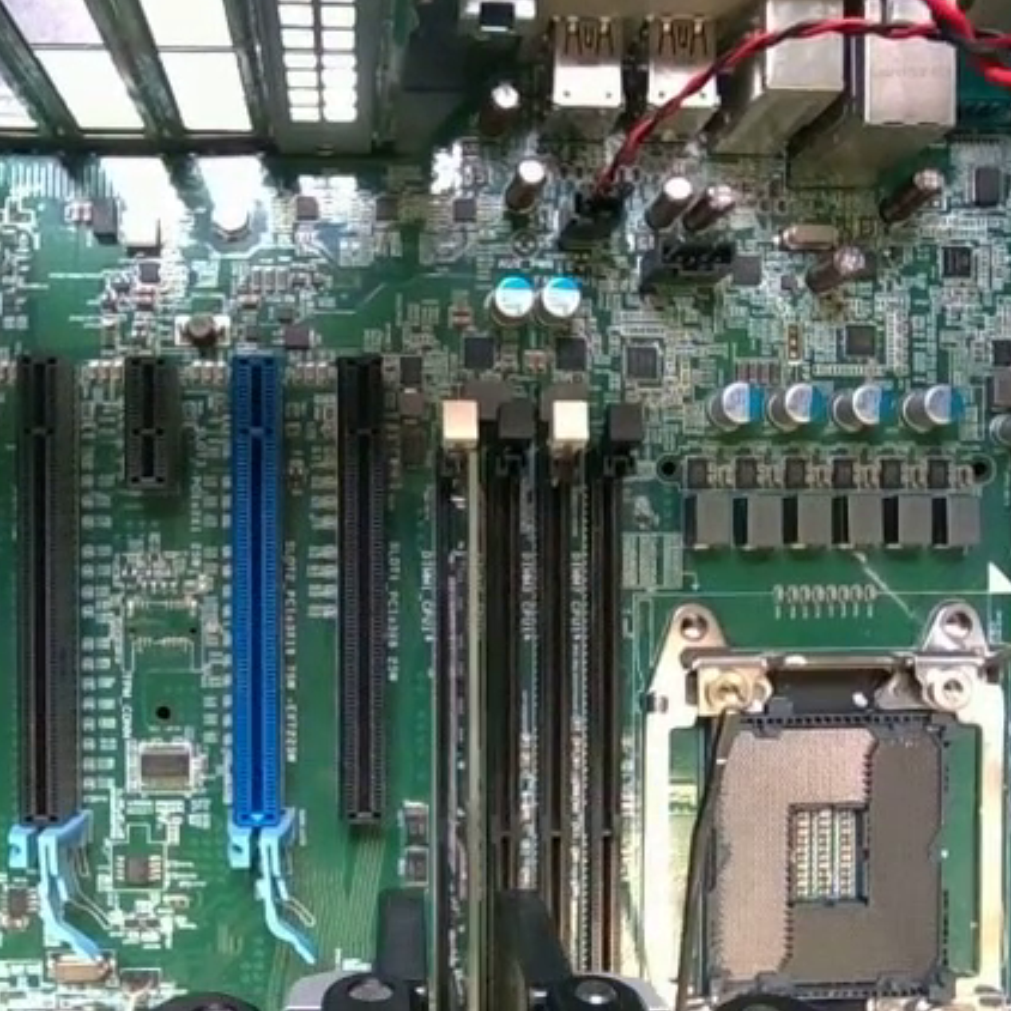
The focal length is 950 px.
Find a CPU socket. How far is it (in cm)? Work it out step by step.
Position in the image: (820, 844)
Opposite edges: (712, 858), (937, 858)
Apparent size = 937 - 712 = 225 px
Actual size ≈ 4.8 cm
Distance = focal length · actual size / apparent size = 950 · 4.8 / 225 = 20.3 cm
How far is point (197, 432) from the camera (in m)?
0.19
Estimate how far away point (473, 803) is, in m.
0.19
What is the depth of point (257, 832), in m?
0.18
